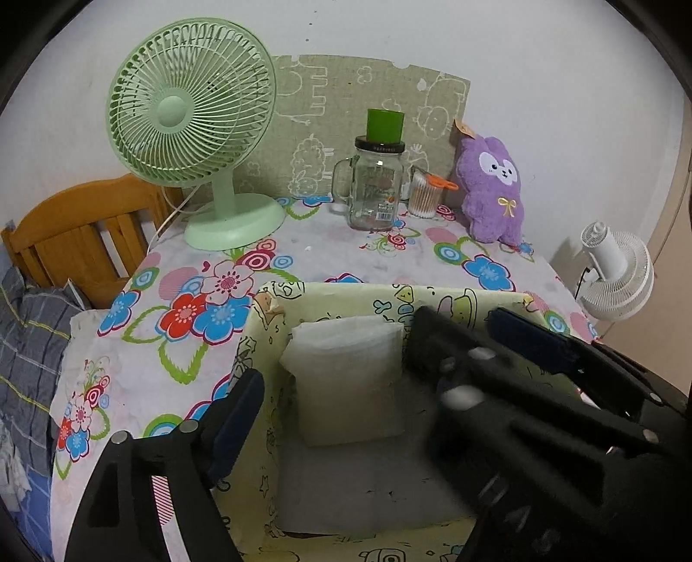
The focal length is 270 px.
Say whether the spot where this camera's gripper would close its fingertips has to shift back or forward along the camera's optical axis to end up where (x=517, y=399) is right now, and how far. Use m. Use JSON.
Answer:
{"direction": "back", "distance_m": 0.074}

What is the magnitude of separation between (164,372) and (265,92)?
0.301m

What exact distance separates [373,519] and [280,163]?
20.85 inches

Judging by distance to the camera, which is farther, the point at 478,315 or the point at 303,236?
the point at 303,236

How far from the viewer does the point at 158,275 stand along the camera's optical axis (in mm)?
301

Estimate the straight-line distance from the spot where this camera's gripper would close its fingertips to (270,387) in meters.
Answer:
0.051

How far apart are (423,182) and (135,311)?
479mm

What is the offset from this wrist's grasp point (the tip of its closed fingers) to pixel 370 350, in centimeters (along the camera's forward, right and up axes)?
(2.0, 1.3, 0.7)

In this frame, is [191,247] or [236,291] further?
[191,247]

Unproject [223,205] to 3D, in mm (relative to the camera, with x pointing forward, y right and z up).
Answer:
(362, -195, 149)

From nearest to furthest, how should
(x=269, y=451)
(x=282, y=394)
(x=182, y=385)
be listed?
(x=269, y=451) < (x=282, y=394) < (x=182, y=385)

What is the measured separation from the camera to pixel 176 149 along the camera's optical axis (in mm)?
208

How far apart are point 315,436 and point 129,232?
0.614 metres

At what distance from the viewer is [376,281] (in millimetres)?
321

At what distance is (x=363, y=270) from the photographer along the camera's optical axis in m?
0.333

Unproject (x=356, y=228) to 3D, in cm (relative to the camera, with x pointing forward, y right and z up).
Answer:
(40.2, 1.1, 11.3)

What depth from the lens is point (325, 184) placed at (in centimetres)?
48.1

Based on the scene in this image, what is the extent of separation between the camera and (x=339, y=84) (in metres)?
0.345

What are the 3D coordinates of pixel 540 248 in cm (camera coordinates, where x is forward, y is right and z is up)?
(62.1, 56.3, 15.6)

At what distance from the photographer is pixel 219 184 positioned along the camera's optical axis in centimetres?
33.7

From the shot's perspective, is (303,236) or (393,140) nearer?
(393,140)

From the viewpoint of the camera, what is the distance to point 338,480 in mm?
154

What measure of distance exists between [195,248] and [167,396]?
24.0 cm

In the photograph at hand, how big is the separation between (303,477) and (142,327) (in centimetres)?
24.2

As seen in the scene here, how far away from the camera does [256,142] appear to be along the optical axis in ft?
0.827

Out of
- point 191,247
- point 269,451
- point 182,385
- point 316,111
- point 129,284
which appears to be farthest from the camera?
point 316,111

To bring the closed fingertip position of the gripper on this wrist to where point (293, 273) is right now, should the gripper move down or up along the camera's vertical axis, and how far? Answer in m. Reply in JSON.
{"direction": "up", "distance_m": 0.070}
